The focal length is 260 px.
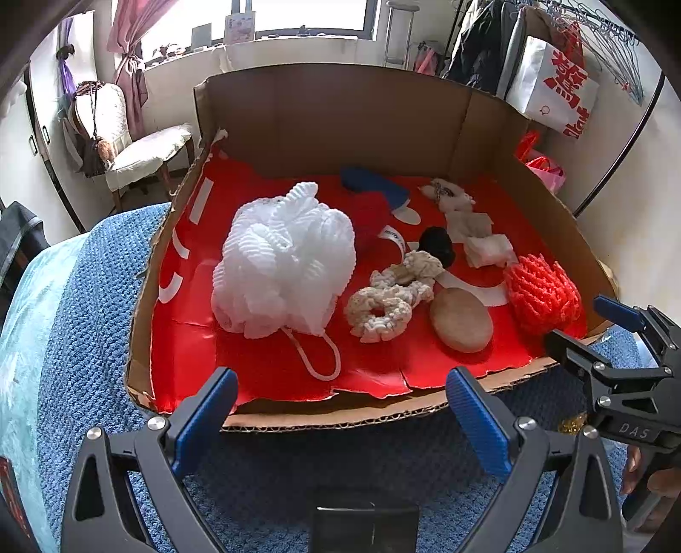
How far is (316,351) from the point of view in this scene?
0.167m

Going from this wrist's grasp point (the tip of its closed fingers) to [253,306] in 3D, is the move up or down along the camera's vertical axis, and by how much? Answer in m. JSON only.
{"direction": "up", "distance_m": 0.029}

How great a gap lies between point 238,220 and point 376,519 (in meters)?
0.171

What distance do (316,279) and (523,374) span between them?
142mm

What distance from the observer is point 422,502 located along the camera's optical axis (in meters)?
0.120

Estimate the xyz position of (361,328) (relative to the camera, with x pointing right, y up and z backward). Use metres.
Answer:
(0.013, -0.021, -0.163)

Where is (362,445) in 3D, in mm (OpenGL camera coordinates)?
(13, -91, -140)

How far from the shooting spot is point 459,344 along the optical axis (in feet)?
0.560

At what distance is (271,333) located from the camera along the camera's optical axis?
156mm

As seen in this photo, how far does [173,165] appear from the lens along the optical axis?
1460 millimetres

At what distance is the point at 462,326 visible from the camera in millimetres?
177

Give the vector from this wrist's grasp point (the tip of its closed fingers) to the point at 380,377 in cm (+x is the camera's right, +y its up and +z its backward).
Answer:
(2.4, -1.7, -2.6)

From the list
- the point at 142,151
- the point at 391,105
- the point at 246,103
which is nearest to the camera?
the point at 246,103

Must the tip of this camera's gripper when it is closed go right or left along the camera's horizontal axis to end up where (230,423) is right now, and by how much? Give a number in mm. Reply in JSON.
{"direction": "left", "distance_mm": 53}

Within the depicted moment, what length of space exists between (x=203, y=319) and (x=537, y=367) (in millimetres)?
224

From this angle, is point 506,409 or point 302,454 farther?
point 302,454

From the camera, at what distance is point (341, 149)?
264 mm

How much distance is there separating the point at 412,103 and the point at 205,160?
218 millimetres

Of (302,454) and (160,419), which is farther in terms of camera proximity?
(302,454)

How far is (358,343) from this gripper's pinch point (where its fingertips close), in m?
0.043

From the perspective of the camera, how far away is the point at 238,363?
151 millimetres

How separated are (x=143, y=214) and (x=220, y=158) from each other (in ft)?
0.399

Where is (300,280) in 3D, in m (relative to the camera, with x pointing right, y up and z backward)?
(-0.022, 0.008, -0.138)

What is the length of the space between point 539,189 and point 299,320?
295mm

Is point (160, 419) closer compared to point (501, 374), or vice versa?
point (160, 419)

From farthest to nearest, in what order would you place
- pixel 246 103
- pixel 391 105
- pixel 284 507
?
pixel 391 105, pixel 246 103, pixel 284 507

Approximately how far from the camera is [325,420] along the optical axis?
113mm
